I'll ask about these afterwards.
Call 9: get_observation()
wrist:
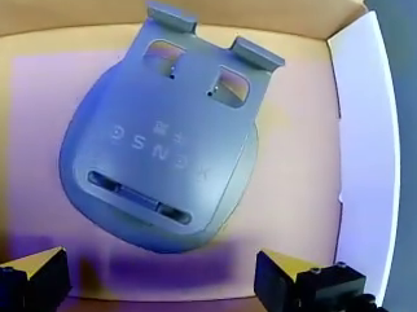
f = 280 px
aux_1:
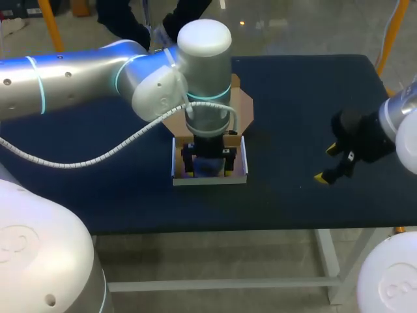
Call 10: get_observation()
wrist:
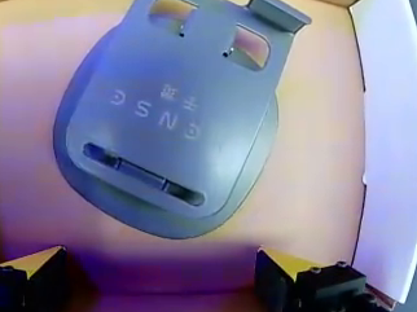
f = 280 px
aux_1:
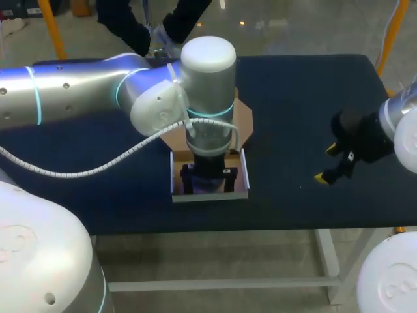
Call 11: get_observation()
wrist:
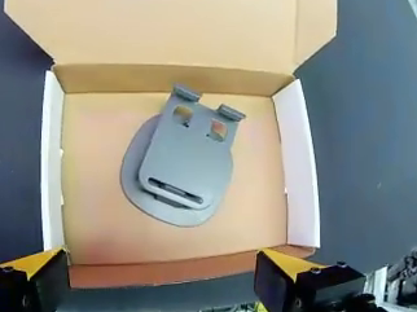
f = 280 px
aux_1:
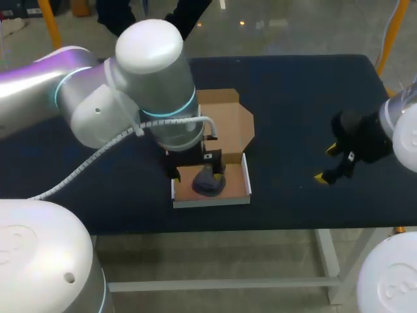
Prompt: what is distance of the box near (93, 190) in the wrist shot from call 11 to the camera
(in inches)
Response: 7

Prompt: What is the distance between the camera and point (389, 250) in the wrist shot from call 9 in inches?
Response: 4

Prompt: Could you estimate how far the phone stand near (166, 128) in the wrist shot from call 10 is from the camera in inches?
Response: 3

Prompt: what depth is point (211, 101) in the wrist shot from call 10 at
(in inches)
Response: 3

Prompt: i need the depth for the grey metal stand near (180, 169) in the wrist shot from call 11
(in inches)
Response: 7

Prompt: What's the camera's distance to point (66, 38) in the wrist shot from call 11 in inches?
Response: 6

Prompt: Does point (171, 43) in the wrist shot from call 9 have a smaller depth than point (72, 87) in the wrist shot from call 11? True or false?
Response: True

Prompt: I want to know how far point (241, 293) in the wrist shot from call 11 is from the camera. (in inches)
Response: 8

